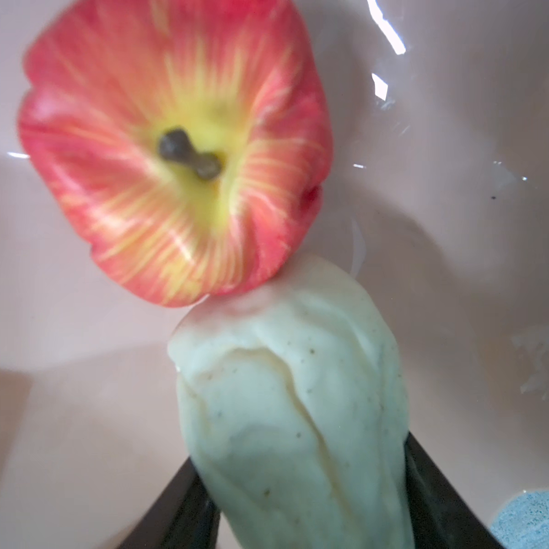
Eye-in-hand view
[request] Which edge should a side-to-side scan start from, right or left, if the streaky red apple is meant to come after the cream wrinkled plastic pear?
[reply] right
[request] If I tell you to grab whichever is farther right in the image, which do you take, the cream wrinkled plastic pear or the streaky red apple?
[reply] the cream wrinkled plastic pear
